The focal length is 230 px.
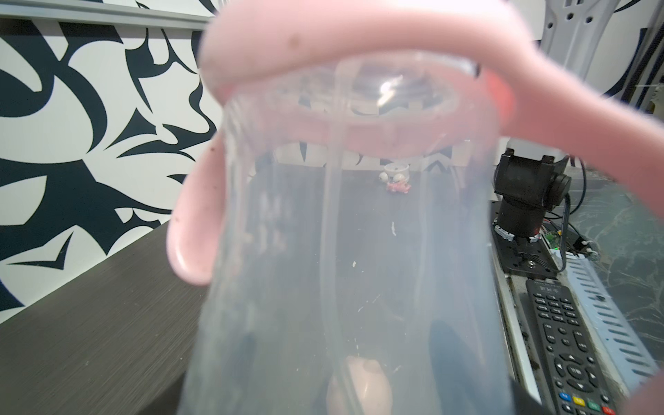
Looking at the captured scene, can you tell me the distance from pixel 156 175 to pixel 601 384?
832 millimetres

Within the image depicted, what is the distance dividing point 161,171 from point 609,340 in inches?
34.11

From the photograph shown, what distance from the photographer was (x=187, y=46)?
64.2cm

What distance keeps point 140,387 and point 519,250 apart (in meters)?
0.55

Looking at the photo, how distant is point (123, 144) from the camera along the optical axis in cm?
52.5

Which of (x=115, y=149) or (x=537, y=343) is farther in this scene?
(x=115, y=149)

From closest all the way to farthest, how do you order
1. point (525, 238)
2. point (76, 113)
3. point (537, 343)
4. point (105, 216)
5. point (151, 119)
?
point (537, 343) → point (525, 238) → point (76, 113) → point (105, 216) → point (151, 119)

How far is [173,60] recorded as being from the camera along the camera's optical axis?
2.009 ft

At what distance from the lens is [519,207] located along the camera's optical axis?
1.233ft

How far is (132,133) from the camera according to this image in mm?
539

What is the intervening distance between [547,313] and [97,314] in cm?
63.1

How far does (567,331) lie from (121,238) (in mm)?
798

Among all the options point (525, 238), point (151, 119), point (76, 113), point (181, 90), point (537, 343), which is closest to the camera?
point (537, 343)

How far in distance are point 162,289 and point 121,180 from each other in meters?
0.30

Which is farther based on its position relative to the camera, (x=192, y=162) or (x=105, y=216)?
(x=192, y=162)

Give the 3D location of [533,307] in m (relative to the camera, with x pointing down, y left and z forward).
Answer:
(0.125, -0.241, 0.287)

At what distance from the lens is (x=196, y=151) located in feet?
2.26

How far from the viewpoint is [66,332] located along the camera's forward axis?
13.29 inches

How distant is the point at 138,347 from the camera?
309mm

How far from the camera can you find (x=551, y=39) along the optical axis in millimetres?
271

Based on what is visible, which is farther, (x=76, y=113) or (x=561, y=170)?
(x=76, y=113)

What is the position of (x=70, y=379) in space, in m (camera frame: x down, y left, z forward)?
(0.204, 0.325, 0.282)

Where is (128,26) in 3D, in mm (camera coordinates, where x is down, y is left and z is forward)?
(-360, 468, 514)
